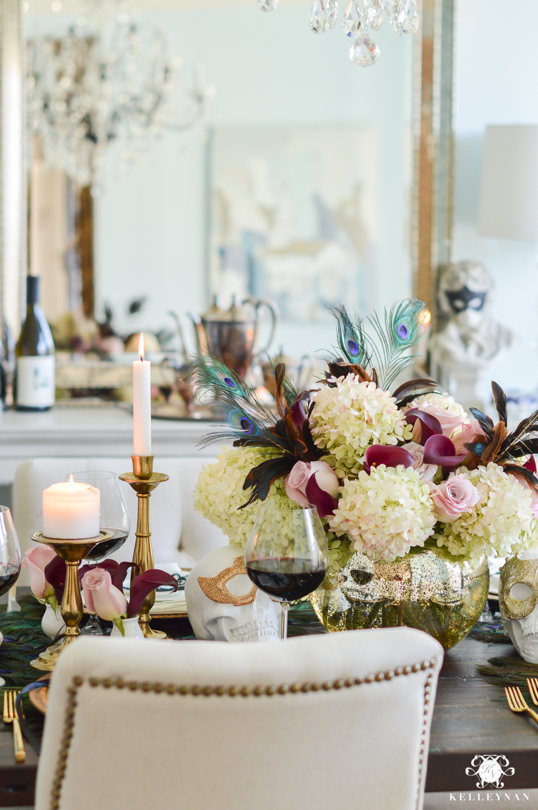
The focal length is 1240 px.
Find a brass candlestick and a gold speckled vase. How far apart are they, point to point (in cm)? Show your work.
Brass candlestick: at (142, 531), depth ≈ 158.7 cm
Gold speckled vase: at (405, 594), depth ≈ 152.1 cm
Gap across the image ≈ 33.7 cm
Depth gap = 158.7 − 152.1 = 6.6 cm
Straight-line distance = √(gap across the image² + depth gap²) = √(33.7² + 6.6²) = 34.3 cm
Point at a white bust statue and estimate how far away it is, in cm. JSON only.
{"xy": [467, 329], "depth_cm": 318.7}
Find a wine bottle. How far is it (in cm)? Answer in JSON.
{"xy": [34, 356], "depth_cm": 291.0}
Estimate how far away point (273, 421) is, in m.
1.572
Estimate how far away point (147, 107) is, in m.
3.063
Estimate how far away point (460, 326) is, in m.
3.187
